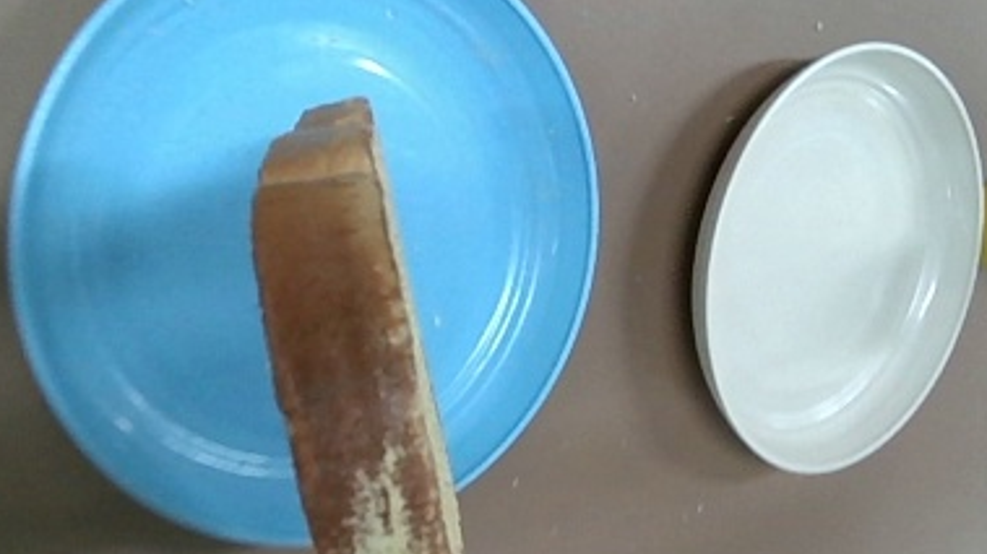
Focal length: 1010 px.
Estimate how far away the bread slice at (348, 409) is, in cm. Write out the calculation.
Real size ≈ 1.7 cm
Opposite edges: (289, 423), (431, 392)
Apparent size = √((431 - 289)² + (423 - 392)²) = 145 px
Depth = focal length × real size / apparent size = 1010 × 1.7 / 145 = 11.8 cm
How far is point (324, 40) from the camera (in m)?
0.325
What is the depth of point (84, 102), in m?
0.280
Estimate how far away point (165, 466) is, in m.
0.316
